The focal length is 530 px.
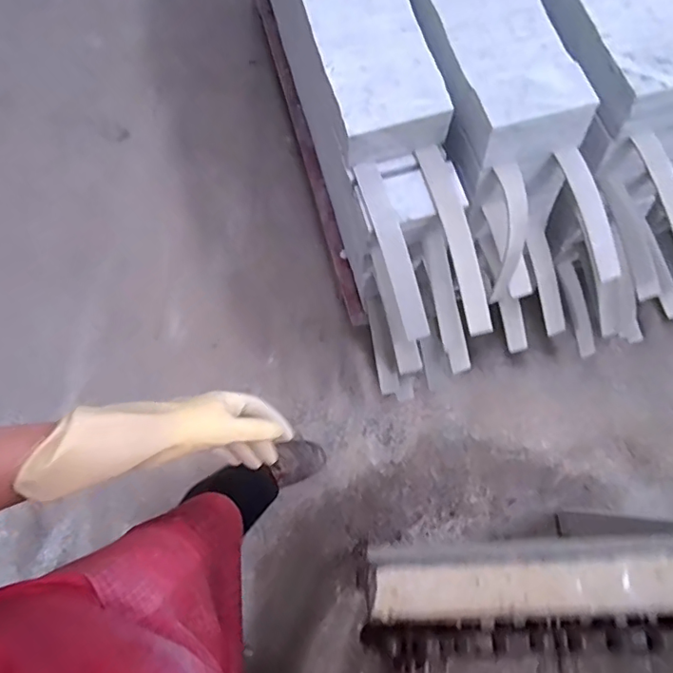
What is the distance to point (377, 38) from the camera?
80.0cm

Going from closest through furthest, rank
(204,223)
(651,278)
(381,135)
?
(381,135) → (651,278) → (204,223)

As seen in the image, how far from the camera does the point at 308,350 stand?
1330 millimetres

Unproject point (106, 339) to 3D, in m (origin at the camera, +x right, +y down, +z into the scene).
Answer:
(-0.589, 0.009, 1.366)

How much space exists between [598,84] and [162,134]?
1.254 meters

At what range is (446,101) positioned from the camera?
2.488 ft

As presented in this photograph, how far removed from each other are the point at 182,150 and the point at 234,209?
0.319 meters

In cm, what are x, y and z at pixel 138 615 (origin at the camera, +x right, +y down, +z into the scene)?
(-17.9, 25.2, 48.1)

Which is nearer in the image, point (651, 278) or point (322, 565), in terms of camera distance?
point (651, 278)

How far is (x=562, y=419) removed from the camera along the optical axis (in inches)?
49.84

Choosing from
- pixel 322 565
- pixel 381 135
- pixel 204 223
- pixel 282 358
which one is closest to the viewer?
pixel 381 135

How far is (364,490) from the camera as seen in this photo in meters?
1.244

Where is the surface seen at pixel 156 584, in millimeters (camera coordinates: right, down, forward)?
(-174, 239, 515)

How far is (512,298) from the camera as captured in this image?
89.9cm

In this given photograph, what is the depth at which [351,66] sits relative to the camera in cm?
78.5

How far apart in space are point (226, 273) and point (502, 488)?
0.863 metres

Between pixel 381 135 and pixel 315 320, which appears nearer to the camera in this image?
pixel 381 135

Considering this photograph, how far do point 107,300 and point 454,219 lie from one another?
102.7 centimetres

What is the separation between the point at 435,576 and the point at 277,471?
30.37 inches

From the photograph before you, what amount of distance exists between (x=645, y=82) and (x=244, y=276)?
37.48 inches

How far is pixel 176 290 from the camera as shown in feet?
4.619

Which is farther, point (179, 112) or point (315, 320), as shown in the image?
point (179, 112)

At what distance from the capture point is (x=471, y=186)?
84.9 cm
